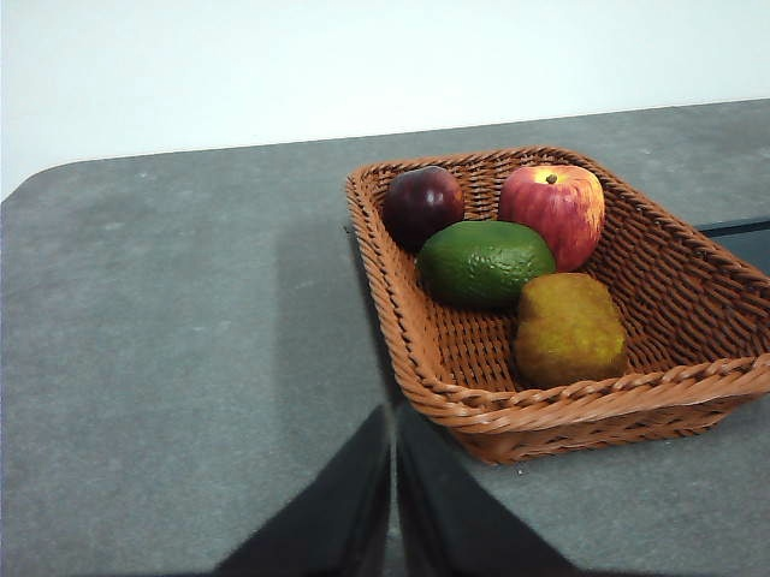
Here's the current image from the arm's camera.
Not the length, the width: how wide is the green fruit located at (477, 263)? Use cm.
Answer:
It's about 5.3 cm across.
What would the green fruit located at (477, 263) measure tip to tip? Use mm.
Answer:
Around 84 mm, longest side.
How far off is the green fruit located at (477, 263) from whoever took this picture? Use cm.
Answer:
About 31.8 cm from the camera.
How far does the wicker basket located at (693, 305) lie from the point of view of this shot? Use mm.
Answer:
Maybe 304 mm.
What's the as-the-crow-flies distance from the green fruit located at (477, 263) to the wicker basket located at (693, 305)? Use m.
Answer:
About 0.120 m, straight-line.
